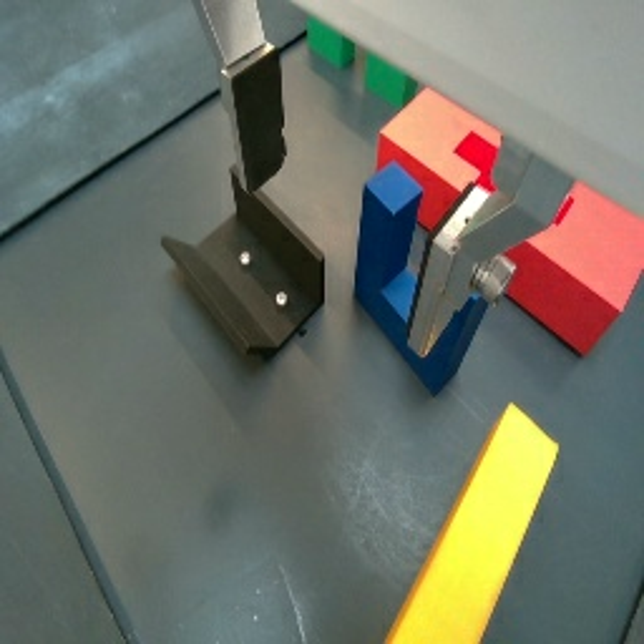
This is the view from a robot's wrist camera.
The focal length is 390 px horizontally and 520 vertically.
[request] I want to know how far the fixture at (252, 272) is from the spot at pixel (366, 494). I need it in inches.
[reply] 7.0 inches
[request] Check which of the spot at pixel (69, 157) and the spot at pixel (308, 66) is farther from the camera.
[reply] The spot at pixel (308, 66)
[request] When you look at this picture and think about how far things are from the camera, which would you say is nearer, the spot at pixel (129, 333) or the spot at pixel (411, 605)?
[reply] The spot at pixel (411, 605)
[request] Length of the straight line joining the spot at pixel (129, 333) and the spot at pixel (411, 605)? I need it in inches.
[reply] 10.9 inches
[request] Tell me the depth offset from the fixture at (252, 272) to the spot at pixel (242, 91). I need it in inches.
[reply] -8.6 inches
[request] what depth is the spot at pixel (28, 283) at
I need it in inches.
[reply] 14.5 inches
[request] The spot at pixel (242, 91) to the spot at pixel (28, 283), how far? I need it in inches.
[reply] 13.1 inches
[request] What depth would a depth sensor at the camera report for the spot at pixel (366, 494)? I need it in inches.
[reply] 11.3 inches
